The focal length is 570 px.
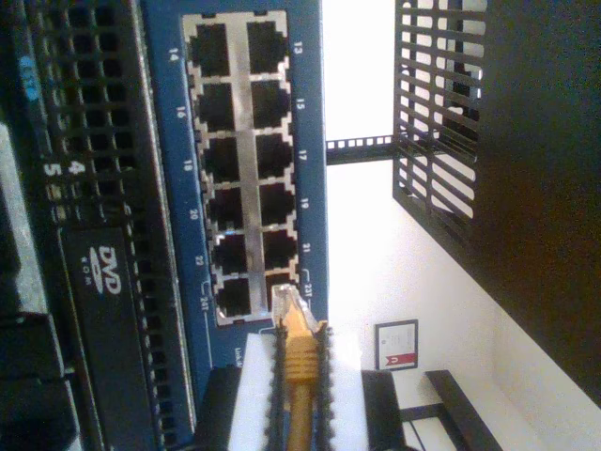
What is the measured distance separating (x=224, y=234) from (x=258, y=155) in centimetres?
2.5

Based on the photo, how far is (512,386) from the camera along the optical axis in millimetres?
4664

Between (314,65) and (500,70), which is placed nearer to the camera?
(314,65)

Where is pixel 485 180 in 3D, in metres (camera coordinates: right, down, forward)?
(0.127, -0.030, 0.410)

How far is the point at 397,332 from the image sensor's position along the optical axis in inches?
182.37

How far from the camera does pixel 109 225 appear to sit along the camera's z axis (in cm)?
14.4

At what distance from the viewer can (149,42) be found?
0.461 feet

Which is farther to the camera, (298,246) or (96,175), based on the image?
(298,246)

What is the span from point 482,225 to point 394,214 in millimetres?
3874

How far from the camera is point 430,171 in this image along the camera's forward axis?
0.532 meters

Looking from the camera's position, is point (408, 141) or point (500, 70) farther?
point (408, 141)

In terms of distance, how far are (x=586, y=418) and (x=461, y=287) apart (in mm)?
1321

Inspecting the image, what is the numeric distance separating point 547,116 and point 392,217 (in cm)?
397.2

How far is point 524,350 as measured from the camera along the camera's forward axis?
4.426 m

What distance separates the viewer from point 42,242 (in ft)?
0.468

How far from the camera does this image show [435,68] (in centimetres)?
48.6

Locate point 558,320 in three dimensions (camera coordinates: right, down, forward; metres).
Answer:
(0.147, 0.057, 0.338)
